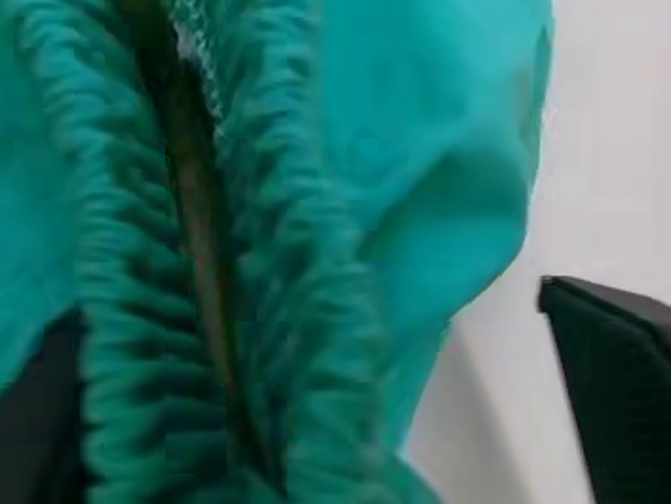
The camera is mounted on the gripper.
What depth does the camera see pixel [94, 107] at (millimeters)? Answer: 76 millimeters
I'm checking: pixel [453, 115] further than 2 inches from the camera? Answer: Yes
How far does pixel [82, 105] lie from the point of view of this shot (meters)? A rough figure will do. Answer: 0.08 meters
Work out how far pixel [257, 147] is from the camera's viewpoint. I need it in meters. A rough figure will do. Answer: 0.07 meters
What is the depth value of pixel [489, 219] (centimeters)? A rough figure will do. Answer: 11 centimeters
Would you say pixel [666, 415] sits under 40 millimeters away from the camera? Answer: No
